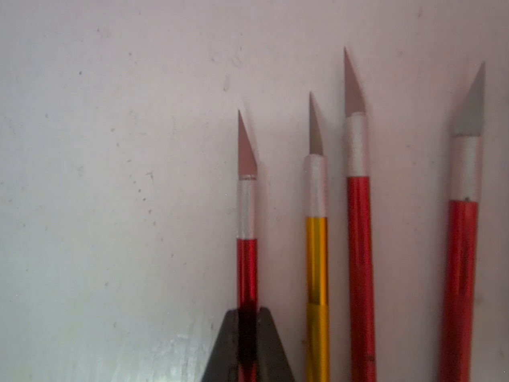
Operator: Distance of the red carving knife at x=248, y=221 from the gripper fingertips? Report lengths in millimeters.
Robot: 33
